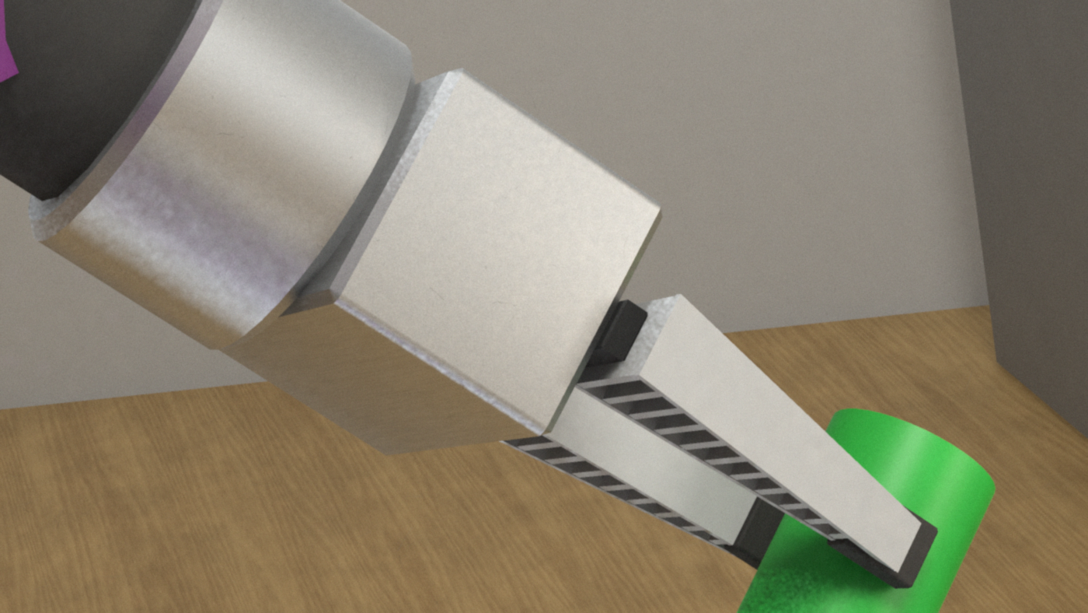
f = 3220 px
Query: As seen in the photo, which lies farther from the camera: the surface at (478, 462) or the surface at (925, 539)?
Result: Of the pair the surface at (478, 462) and the surface at (925, 539), the one farther out is the surface at (478, 462).
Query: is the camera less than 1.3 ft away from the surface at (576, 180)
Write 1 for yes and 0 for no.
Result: 0
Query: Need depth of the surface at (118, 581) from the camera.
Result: The surface at (118, 581) appears at a camera distance of 9.0 ft.
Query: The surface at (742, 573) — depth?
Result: The distance from the camera to the surface at (742, 573) is 8.3 ft.
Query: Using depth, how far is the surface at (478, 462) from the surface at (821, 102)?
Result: As the crow flies, the surface at (478, 462) to the surface at (821, 102) is 1.5 ft.
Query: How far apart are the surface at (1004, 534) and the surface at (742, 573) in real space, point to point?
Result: The distance from the surface at (1004, 534) to the surface at (742, 573) is 0.7 ft.
